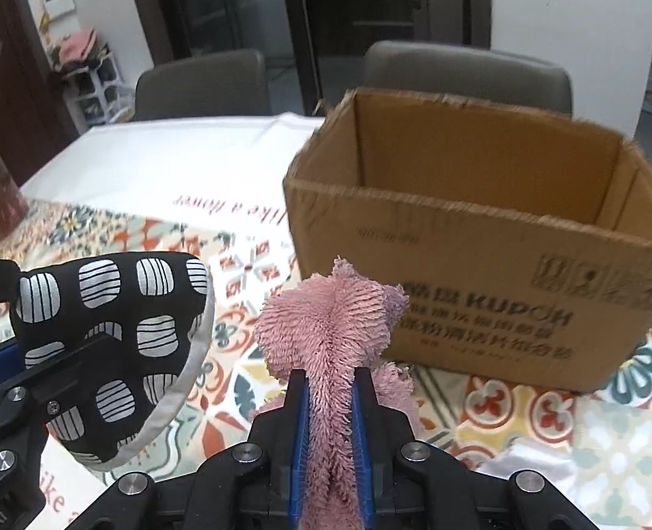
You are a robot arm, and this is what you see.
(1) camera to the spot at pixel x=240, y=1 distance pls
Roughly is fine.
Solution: 133 centimeters
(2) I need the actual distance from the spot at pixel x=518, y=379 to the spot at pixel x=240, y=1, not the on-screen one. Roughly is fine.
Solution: 174 centimeters
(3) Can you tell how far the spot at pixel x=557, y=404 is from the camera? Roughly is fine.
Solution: 23 centimeters
